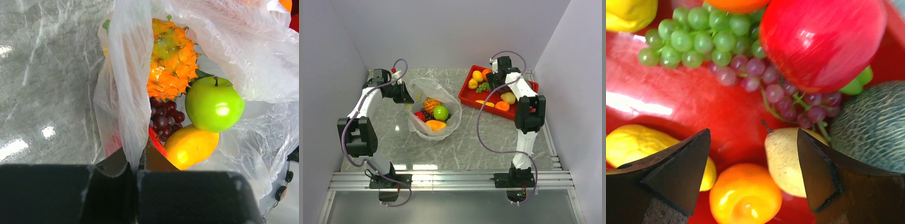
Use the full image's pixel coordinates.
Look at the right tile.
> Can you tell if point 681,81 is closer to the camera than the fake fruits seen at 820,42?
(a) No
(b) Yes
(a)
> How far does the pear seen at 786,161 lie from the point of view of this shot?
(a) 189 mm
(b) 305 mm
(a)
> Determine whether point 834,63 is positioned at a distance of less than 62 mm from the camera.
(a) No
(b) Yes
(a)
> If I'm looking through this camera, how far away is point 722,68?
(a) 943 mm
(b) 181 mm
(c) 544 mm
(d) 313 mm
(b)
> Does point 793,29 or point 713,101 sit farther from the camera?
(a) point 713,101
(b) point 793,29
(a)
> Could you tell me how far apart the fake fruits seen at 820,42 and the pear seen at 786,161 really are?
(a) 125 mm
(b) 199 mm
(a)
